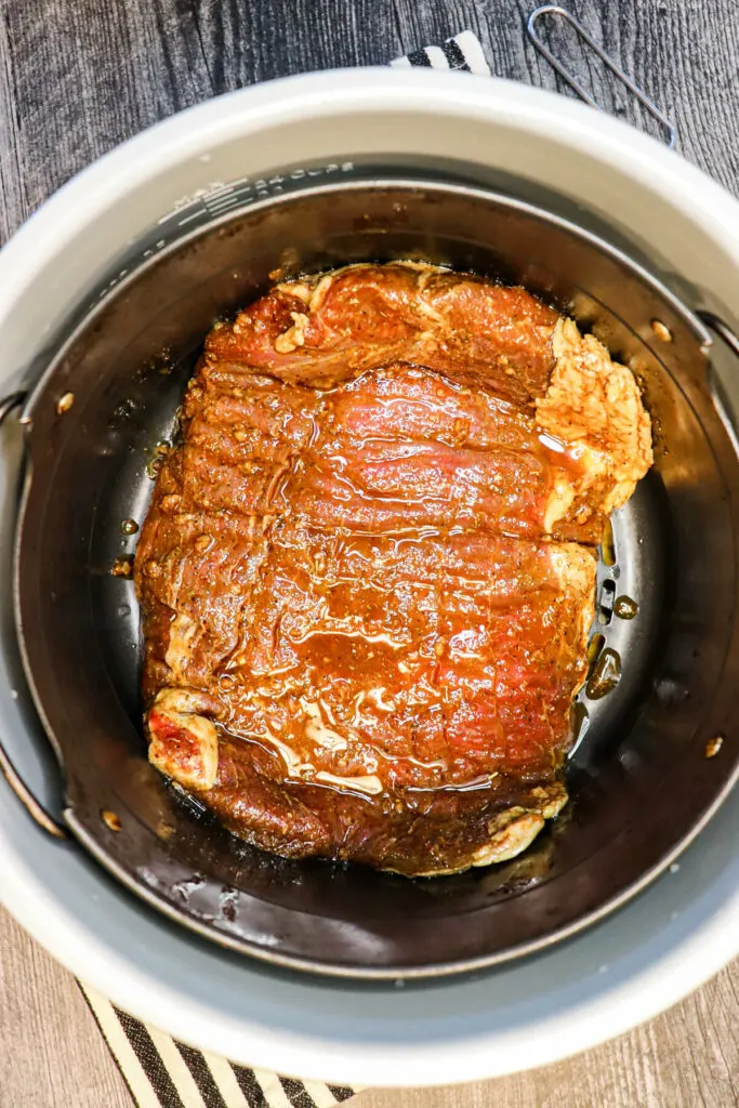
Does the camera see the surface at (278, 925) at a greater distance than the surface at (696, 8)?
Nope.
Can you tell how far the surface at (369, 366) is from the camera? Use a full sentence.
The surface at (369, 366) lies at roughly 322 millimeters from the camera.
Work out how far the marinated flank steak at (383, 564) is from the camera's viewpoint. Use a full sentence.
The marinated flank steak at (383, 564) has a depth from the camera of 322 millimeters.
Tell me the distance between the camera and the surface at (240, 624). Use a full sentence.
The camera sees the surface at (240, 624) at a depth of 320 millimeters.
